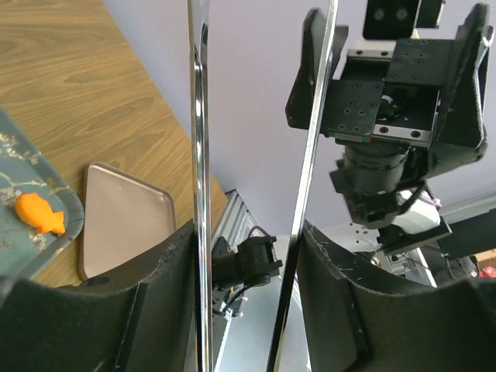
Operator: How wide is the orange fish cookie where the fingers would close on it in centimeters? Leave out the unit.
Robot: 3.1
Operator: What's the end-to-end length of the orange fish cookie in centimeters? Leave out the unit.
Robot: 6.3
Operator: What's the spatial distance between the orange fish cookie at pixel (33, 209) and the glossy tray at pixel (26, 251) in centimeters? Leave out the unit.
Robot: 4.6
